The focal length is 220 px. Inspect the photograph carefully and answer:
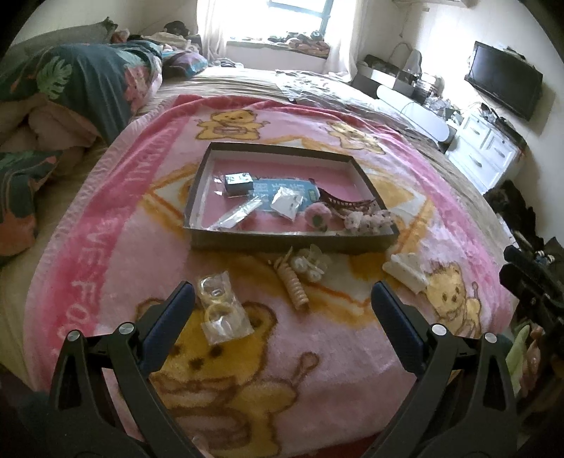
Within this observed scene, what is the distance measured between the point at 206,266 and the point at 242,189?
0.454 ft

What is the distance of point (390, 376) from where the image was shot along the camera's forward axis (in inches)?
7.22

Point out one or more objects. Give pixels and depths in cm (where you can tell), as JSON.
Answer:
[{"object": "pink pompom", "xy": [316, 217], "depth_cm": 29.8}, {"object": "blanket", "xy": [317, 352], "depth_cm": 19.5}, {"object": "wall TV", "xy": [504, 81]}, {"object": "white dresser", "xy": [483, 148]}, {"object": "dark comb clip", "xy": [347, 203], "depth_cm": 34.2}, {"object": "spotted scrunchie", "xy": [367, 222], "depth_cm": 28.6}]

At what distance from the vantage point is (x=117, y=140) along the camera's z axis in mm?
363

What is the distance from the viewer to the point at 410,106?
5.161 feet

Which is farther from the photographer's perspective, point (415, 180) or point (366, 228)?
point (415, 180)

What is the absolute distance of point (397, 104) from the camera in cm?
171.8

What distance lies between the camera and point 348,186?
41.7 centimetres

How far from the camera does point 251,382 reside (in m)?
0.164

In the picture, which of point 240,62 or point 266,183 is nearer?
point 266,183

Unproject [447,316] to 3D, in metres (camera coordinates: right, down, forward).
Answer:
(0.260, 0.143, 0.244)

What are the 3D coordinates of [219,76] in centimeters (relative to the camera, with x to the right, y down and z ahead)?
(-37.2, -88.3, 103.7)

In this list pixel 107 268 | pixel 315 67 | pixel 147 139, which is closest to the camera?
pixel 107 268

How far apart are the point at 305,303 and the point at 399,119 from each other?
4.037 ft

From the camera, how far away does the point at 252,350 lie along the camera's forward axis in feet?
0.612

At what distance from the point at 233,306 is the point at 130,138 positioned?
1.518 feet

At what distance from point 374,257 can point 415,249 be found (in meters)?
0.101

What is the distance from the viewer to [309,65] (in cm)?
226.5
